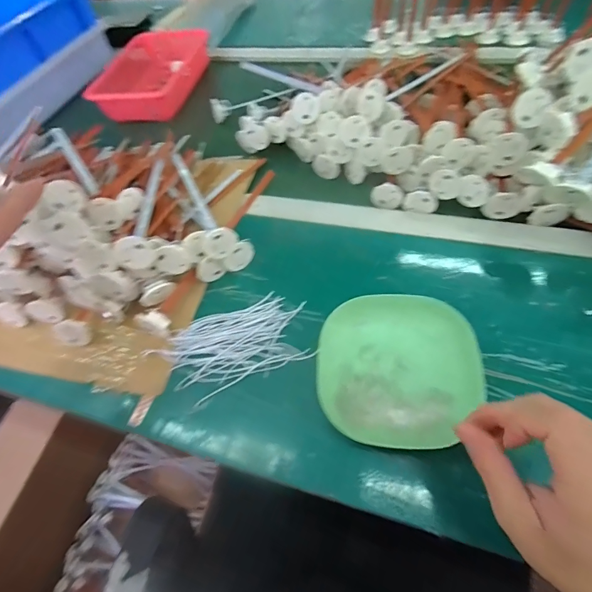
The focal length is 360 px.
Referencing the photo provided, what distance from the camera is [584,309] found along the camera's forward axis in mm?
362

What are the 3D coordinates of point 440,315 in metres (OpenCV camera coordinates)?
(0.141, 0.019, 0.348)

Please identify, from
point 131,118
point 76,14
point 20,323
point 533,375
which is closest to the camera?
point 533,375

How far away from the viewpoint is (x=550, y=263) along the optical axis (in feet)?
1.291

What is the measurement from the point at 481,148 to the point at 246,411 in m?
0.404

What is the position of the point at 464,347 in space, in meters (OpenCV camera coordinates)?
(0.155, 0.047, 0.328)

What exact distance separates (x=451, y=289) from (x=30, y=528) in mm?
1022

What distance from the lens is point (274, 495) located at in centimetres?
62.2

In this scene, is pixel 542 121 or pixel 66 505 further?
pixel 66 505

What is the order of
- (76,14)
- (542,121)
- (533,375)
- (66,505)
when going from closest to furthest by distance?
(533,375)
(542,121)
(76,14)
(66,505)

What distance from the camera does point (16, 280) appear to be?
405mm

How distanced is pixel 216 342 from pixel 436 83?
523 millimetres

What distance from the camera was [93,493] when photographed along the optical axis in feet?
3.119

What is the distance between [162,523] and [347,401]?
329 mm

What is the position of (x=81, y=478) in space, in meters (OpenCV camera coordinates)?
(-0.540, 0.461, 0.910)

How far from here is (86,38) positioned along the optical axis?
76.1 cm

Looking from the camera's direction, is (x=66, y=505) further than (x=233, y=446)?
Yes

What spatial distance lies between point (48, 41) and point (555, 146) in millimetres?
958

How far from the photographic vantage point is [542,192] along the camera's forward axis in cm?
41.2

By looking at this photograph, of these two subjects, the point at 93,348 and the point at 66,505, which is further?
the point at 66,505

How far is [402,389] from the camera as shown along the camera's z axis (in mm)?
337

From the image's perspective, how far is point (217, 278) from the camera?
43.7 centimetres

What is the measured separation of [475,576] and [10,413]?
111.7 centimetres
